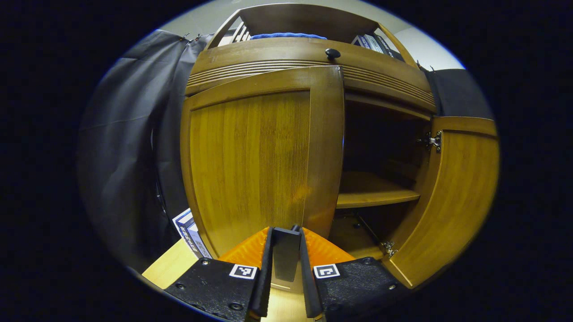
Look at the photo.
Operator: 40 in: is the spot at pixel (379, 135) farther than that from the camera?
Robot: No
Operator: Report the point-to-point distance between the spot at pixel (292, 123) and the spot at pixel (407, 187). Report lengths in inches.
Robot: 14.7 in
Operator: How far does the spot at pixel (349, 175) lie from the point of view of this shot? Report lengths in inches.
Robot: 16.8 in
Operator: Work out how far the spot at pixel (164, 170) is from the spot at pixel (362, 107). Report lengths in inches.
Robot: 32.1 in
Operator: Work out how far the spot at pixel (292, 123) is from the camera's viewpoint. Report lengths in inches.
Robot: 6.1 in
